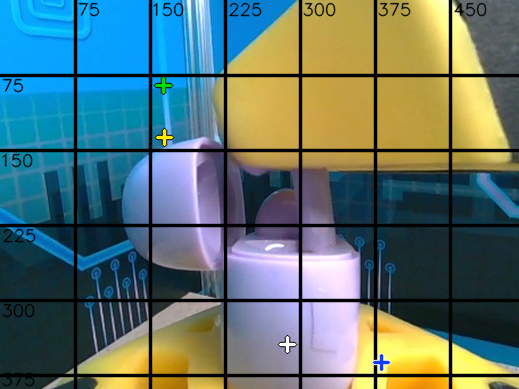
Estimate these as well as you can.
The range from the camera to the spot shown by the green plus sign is 78.3 cm.
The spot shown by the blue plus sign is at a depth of 6.6 cm.
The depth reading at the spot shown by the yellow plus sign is 79.8 cm.
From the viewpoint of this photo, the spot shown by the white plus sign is 5.9 cm away.
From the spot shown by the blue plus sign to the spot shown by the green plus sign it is 77.2 cm.
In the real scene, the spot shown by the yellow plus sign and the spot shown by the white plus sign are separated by 76.9 cm, point to point.
